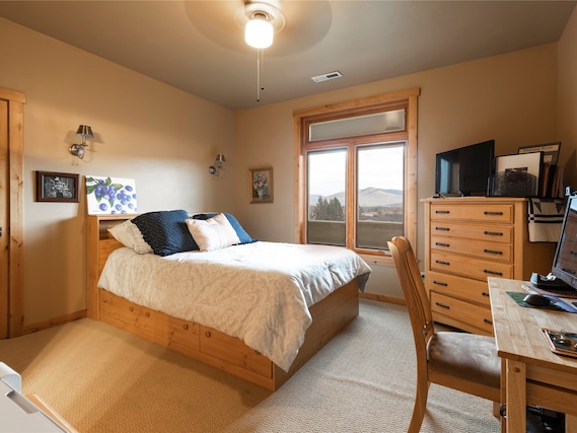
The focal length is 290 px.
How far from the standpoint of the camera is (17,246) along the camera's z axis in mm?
2502

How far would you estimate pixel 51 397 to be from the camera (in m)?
1.74

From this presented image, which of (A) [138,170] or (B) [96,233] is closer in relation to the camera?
(B) [96,233]

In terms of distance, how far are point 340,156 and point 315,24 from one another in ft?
6.11

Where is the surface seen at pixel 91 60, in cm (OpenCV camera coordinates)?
(-206, -163, 298)

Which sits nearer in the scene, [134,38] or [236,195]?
[134,38]

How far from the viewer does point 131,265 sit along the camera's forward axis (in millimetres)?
2564

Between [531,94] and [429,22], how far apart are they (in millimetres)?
1351

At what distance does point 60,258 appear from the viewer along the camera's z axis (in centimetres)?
279

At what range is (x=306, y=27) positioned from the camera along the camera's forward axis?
100 inches

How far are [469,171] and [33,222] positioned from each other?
414cm

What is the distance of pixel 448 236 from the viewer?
106 inches

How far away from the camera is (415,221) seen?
348cm

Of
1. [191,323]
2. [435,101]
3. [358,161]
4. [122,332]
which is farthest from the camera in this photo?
[358,161]

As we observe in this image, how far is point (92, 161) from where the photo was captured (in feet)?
9.82

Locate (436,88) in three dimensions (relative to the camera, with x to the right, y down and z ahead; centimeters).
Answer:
(169, -146, 336)

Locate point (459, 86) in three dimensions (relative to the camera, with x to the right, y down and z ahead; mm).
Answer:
(1888, -1433, 3242)

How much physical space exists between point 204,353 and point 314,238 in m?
2.52

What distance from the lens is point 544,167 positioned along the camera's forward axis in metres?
2.33

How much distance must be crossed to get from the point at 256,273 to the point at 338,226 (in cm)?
238

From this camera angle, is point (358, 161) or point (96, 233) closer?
point (96, 233)

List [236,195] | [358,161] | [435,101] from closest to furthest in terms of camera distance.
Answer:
[435,101]
[358,161]
[236,195]

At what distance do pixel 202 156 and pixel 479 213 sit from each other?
137 inches
